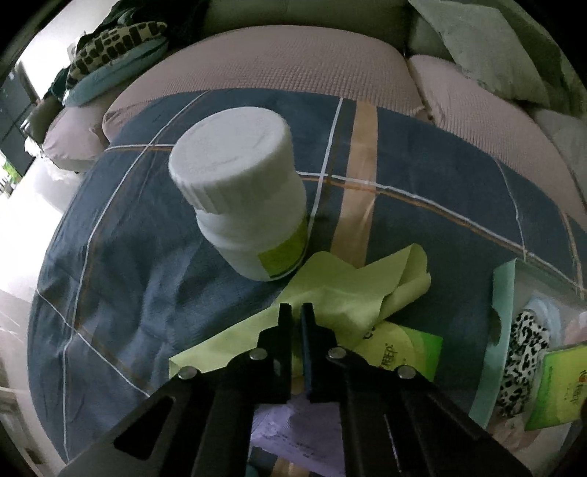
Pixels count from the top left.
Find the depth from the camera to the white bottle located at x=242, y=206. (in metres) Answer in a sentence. Relative to the camera, the white bottle located at x=242, y=206 sits at a depth of 0.085 m.
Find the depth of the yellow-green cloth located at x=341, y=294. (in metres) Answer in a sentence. Relative to the camera, the yellow-green cloth located at x=341, y=294 sits at a depth of 0.132 m.
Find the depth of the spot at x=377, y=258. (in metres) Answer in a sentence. Relative to the camera, the spot at x=377, y=258 sits at a depth of 0.154 m.
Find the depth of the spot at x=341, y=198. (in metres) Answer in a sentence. Relative to the camera, the spot at x=341, y=198 sits at a depth of 0.173 m.
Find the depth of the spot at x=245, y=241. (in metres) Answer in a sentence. Relative to the camera, the spot at x=245, y=241 sits at a depth of 0.104 m.
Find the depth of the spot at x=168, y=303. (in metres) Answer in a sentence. Relative to the camera, the spot at x=168, y=303 sits at a depth of 0.148 m.
